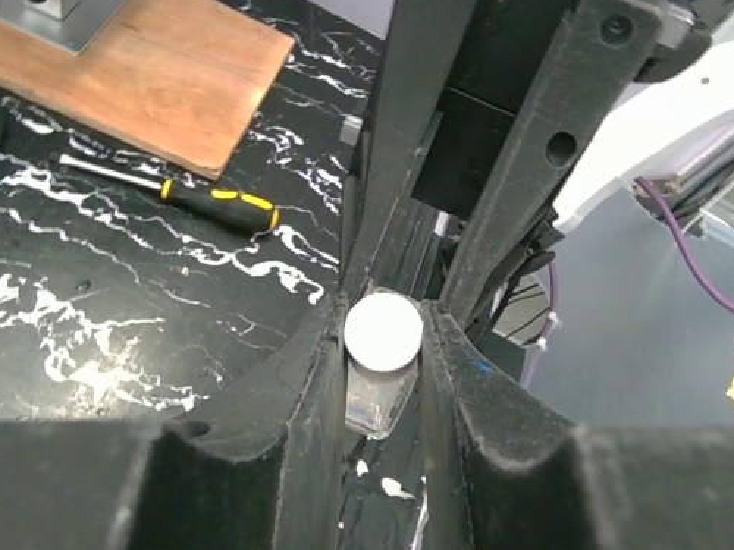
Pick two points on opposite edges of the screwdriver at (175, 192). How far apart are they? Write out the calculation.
Real size ≈ 19.6 cm
Edge pixels: (60, 161), (278, 220)
Apparent size = √((278 - 60)² + (220 - 161)²) = 226 px
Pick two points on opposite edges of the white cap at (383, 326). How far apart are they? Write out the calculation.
Real size ≈ 1.6 cm
Edge pixels: (383, 292), (383, 371)
Apparent size = 371 - 292 = 79 px
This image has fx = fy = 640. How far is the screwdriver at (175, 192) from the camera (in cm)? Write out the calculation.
Depth = focal length · real size / apparent size = 640 · 19.6 / 226 = 55.5 cm
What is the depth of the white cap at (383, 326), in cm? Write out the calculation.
Depth = focal length · real size / apparent size = 640 · 1.6 / 79 = 13.0 cm
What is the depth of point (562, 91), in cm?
16.7
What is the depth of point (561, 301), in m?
0.698
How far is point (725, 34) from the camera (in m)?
0.338
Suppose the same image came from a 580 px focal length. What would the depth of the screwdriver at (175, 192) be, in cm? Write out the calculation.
Depth = focal length · real size / apparent size = 580 · 19.6 / 226 = 50.3 cm
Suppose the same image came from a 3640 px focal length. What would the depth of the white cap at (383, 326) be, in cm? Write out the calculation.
Depth = focal length · real size / apparent size = 3640 · 1.6 / 79 = 73.7 cm
